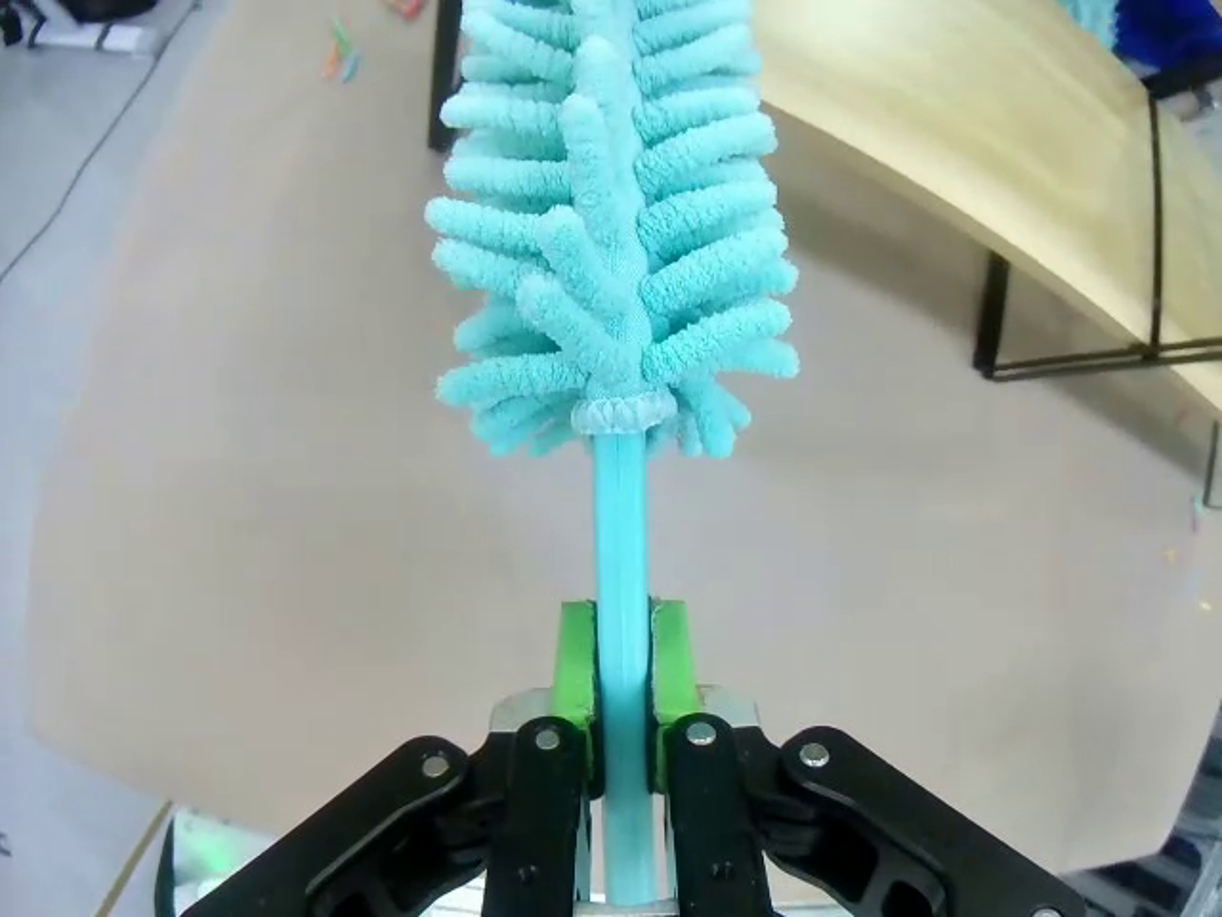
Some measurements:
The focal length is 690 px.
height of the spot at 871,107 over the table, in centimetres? 16.0 centimetres
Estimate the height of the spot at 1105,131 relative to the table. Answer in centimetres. 15.5 centimetres
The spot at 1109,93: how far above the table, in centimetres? 15.4 centimetres
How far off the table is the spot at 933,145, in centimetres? 16.0 centimetres
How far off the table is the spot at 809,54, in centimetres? 16.0 centimetres
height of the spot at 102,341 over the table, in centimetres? 0.0 centimetres
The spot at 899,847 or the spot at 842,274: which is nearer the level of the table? the spot at 842,274
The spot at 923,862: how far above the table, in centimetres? 32.6 centimetres
